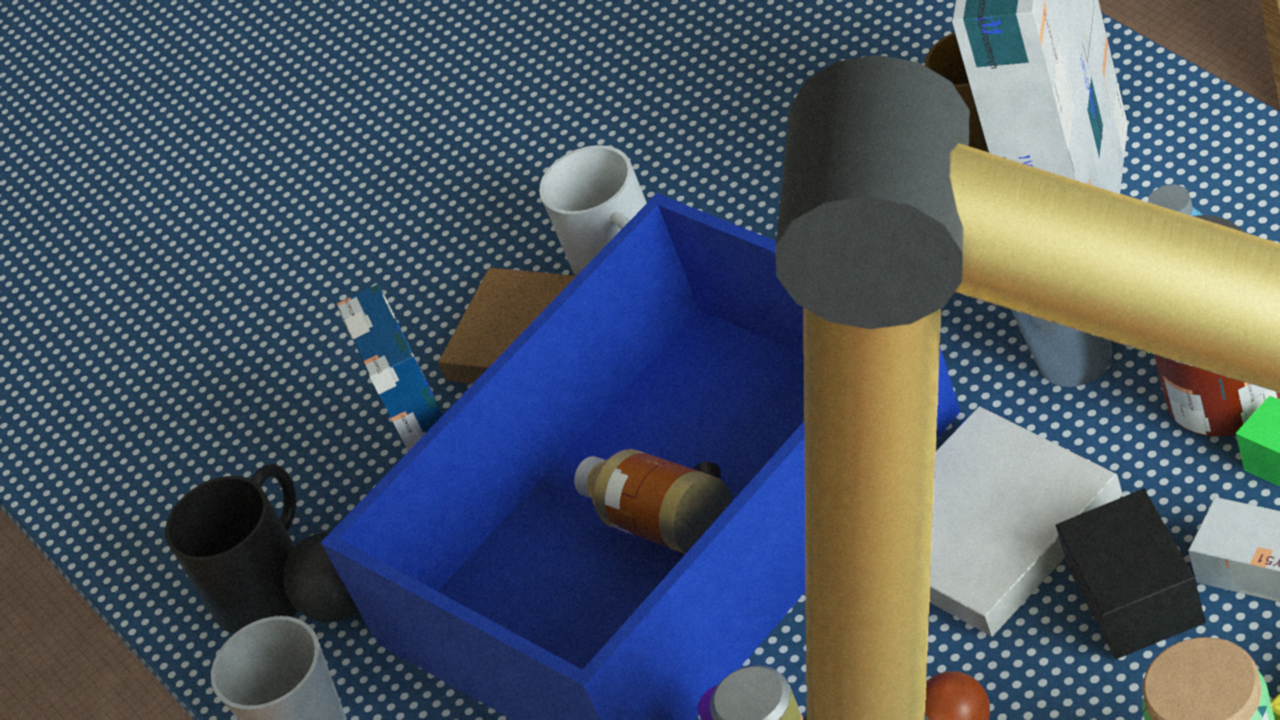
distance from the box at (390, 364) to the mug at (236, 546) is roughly 0.18 m
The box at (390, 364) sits 2.23 m from the camera.
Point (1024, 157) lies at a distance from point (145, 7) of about 1.03 m.
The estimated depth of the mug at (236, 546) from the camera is 2.25 m.
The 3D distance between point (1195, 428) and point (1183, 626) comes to 0.17 m.
